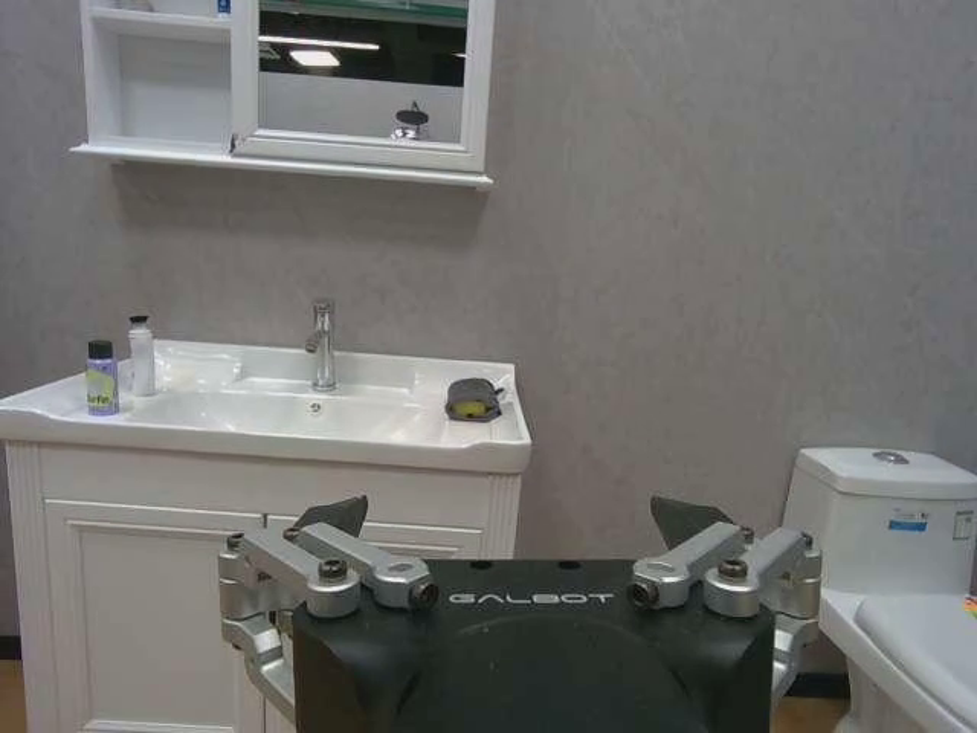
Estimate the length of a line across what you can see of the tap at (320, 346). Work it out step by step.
Real span ≈ 19.3 cm
Edge pixels: (318, 300), (322, 391)
Span in the image = sqrt((322 - 318)^2 + (391 - 300)^2) = 91 px
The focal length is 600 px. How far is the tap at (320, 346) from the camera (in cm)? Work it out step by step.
Distance from the camera = focal length * real span / span in the image = 600 * 19.3 / 91 = 127.3 cm
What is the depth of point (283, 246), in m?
1.272
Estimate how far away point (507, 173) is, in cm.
125.2
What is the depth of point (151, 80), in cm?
120.0
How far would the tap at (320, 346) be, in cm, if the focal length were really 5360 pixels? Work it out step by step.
Distance from the camera = focal length * real span / span in the image = 5360 * 19.3 / 91 = 1136.8 cm
